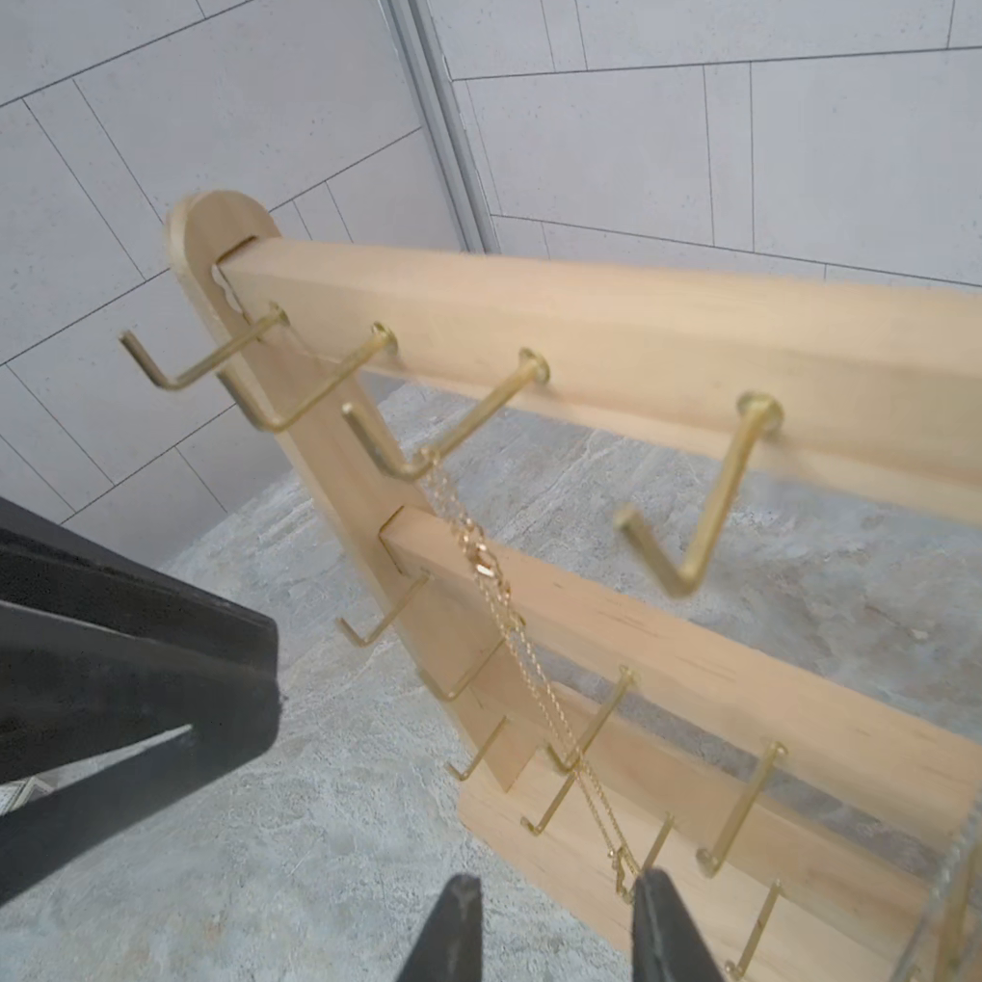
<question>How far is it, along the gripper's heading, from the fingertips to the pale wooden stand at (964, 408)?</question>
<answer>Estimated 6 mm.</answer>
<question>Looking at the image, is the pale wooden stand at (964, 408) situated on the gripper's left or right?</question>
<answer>It's right for the pale wooden stand at (964, 408).</answer>
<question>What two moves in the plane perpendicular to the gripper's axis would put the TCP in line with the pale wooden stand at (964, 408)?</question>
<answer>Go 44 mm right and 67 mm up.</answer>
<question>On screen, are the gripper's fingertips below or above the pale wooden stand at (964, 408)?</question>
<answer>The gripper's fingertips appear below the pale wooden stand at (964, 408) in the picture.</answer>
